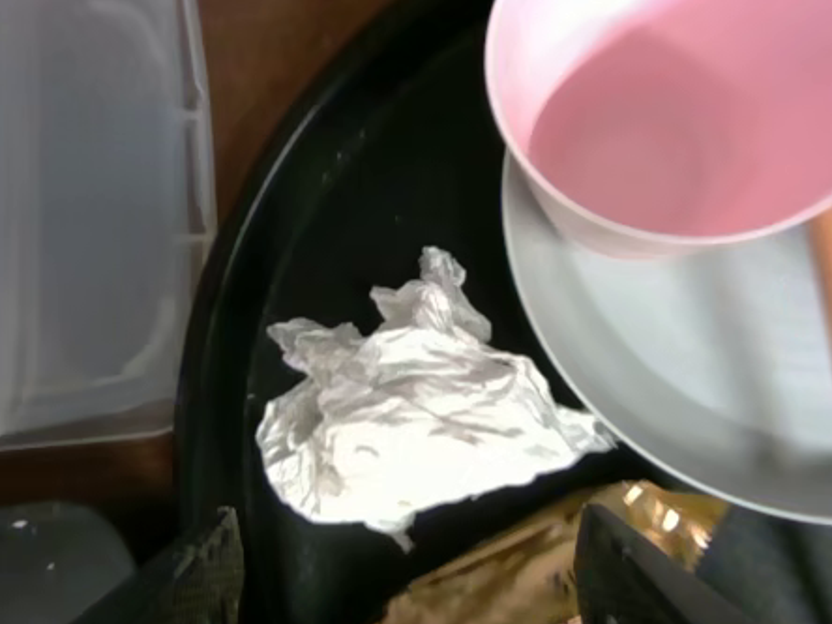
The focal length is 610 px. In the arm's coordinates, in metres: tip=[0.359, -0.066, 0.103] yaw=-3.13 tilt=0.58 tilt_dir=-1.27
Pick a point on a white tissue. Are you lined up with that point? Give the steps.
White tissue: pixel (418, 424)
Where the gripper would land: (457, 476)
Gap right in the image: about -0.009 m
Gap up in the image: about 0.013 m
Image right, in the arm's axes = (cos(yaw), sin(yaw)) = (cos(-3.13), sin(-3.13)) = (-1.000, -0.012)
Image up, in the arm's axes = (-sin(yaw), cos(yaw)) = (0.012, -1.000)
Move = gap right * image right + gap up * image up = -0.009 * (-1.000, -0.012) + 0.013 * (0.012, -1.000) = (0.009, -0.013) m
Goal = tip + move = (0.359, -0.066) + (0.009, -0.013) = (0.368, -0.079) m
Length of the move = sqrt(0.009^2 + (-0.013)^2) = 0.016 m
Lined up (within 0.02 m)? 0.016 < 0.02, so yes
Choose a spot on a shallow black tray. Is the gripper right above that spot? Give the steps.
Shallow black tray: pixel (377, 173)
Where the gripper would land: (457, 476)
Gap right in the image: about -0.033 m
Gap up in the image: about 0.098 m
Image right, in the arm's axes = (cos(yaw), sin(yaw)) = (cos(-3.13), sin(-3.13)) = (-1.000, -0.012)
Image up, in the arm's axes = (-sin(yaw), cos(yaw)) = (0.012, -1.000)
Move = gap right * image right + gap up * image up = -0.033 * (-1.000, -0.012) + 0.098 * (0.012, -1.000) = (0.034, -0.098) m
Goal = tip + move = (0.359, -0.066) + (0.034, -0.098) = (0.393, -0.164) m
Length of the move = sqrt(0.034^2 + (-0.098)^2) = 0.104 m
Lined up (within 0.02 m)? 0.104 >= 0.02, so no
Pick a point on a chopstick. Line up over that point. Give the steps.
Chopstick: pixel (831, 246)
Where the gripper would land: (457, 476)
Gap right in the image: about 0.096 m
Gap up in the image: about 0.060 m
Image right, in the arm's axes = (cos(yaw), sin(yaw)) = (cos(-3.13), sin(-3.13)) = (-1.000, -0.012)
Image up, in the arm's axes = (-sin(yaw), cos(yaw)) = (0.012, -1.000)
Move = gap right * image right + gap up * image up = 0.096 * (-1.000, -0.012) + 0.060 * (0.012, -1.000) = (-0.095, -0.061) m
Goal = tip + move = (0.359, -0.066) + (-0.095, -0.061) = (0.264, -0.127) m
Length of the move = sqrt((-0.095)^2 + (-0.061)^2) = 0.113 m
Lined up before the move (within 0.02 m)? 0.113 >= 0.02, so no
